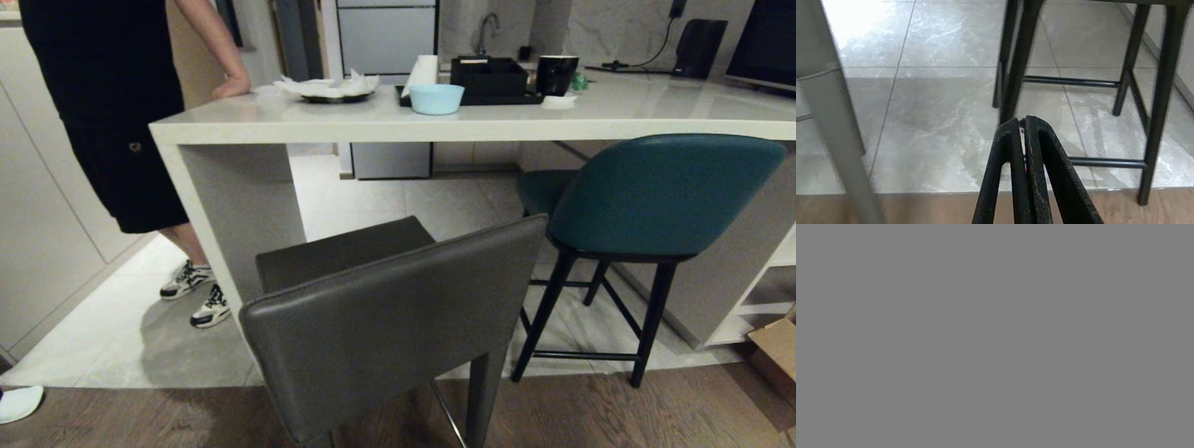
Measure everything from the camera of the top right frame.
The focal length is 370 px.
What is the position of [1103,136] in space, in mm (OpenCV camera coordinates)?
(329, 78, 1115)

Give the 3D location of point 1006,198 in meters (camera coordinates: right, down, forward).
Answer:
(0.030, 0.222, 0.919)

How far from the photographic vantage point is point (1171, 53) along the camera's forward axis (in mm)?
696

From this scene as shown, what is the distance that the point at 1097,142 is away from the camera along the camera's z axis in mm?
1095

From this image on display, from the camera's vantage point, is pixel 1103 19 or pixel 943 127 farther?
pixel 1103 19

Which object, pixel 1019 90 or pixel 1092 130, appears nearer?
pixel 1019 90

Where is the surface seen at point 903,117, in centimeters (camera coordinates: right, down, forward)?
(-28.6, 2.0, 114.9)

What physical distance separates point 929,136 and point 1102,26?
3.321ft

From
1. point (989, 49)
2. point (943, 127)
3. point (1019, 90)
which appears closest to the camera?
point (1019, 90)

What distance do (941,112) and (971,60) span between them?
0.330 m

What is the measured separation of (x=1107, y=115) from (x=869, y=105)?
77.0cm

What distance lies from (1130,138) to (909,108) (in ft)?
2.280

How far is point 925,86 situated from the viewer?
4.212 ft

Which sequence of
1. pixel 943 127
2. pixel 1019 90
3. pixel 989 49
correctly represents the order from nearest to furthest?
pixel 1019 90, pixel 943 127, pixel 989 49

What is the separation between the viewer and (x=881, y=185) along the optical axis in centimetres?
94.1

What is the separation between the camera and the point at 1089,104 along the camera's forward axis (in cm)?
123.7

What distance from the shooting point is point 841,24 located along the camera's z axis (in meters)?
1.611

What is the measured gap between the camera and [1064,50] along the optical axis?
1.520 metres

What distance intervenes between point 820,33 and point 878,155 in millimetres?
684

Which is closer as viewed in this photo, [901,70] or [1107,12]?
[901,70]

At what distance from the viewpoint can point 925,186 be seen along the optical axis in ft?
3.085

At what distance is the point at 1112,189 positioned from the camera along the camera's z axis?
950 mm

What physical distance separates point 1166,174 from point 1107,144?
0.589 ft
